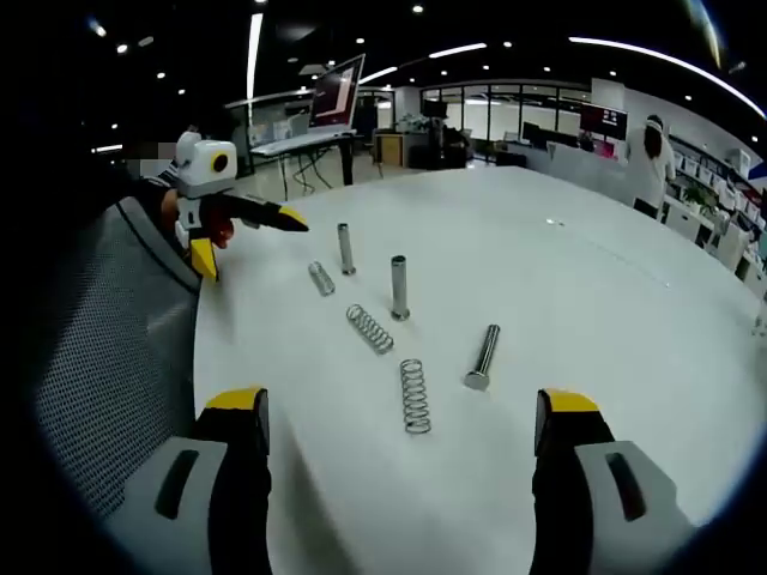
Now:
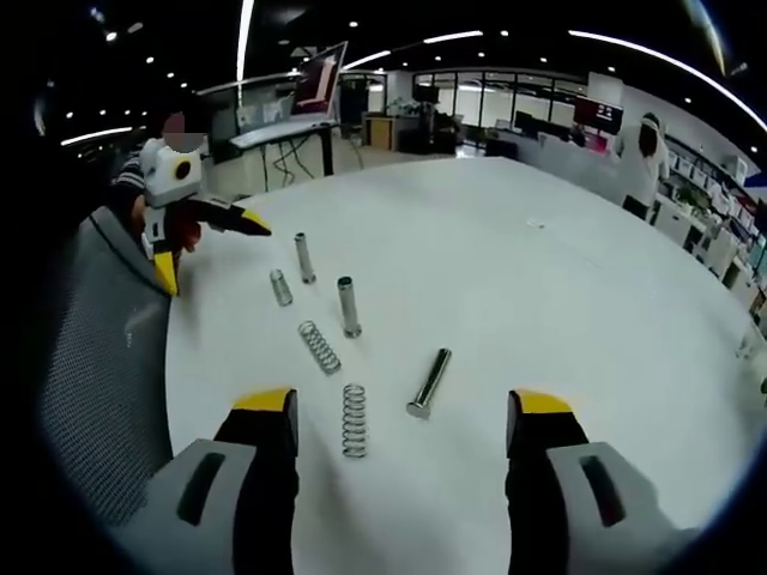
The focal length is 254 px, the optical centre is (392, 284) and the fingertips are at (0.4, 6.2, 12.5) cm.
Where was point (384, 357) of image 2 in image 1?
[435, 335]
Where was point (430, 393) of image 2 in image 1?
[487, 363]
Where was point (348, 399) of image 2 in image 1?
[406, 374]
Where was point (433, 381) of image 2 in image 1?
[487, 353]
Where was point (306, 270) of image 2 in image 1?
[346, 261]
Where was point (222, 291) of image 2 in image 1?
[257, 287]
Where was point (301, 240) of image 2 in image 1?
[343, 230]
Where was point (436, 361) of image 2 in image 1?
[486, 336]
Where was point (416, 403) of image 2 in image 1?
[476, 372]
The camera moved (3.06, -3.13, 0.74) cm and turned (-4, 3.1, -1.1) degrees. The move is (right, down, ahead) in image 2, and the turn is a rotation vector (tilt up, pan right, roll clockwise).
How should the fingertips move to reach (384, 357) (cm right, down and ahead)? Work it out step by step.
Match in image 1: (435, 335)
Lens distortion: small
Without the rotation = (435, 335) rotated by (4, -3.1, 1.1) degrees = (420, 317)
Shift in y = 317 - 357 = -40 px
Pixels from centre = 317 - 284 = 33 px
Depth = (focal length * move down - pixels from centre * move ahead) / shift = (254 * (-3.13) - 33 * 0.74) / (-40) = (-795.02 - 24.42) / (-40) = -819.44 / (-40) = 20.5 cm
Right of the camera = (x - centre x) * depth / focal length = (384 - 392) * 20.5 / 254 = -0.6 cm
Down from the camera = (y - centre y) * depth / focal length = (357 - 284) * 20.5 / 254 = 5.9 cm
Offset = (right, down, depth) - fingertips = (-0.6, 5.9, 20.5) - (0.4, 6.2, 12.5) = (-1.0, -0.3, 8.0) cm
If I closed now, would that point be between the fingertips? no
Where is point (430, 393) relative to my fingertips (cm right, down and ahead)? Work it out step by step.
Match in image 1: (487, 363)
Lens distortion: small
Without the rotation = (487, 363) rotated by (4, -3.1, 1.1) degrees = (469, 344)
Shift in y = 344 - 393 = -49 px
Pixels from centre = 344 - 284 = 60 px
Depth = (focal length * move down - pixels from centre * move ahead) / shift = (254 * (-3.13) - 60 * 0.74) / (-49) = (-795.02 - 44.4) / (-49) = -839.42 / (-49) = 17.1 cm
Right of the camera: about 2.8 cm
Down from the camera: about 7.9 cm
Offset = (right, down, depth) - fingertips = (2.8, 7.9, 17.1) - (0.4, 6.2, 12.5) = (2.4, 1.7, 4.6) cm
If I closed now, would that point be between the fingertips? no
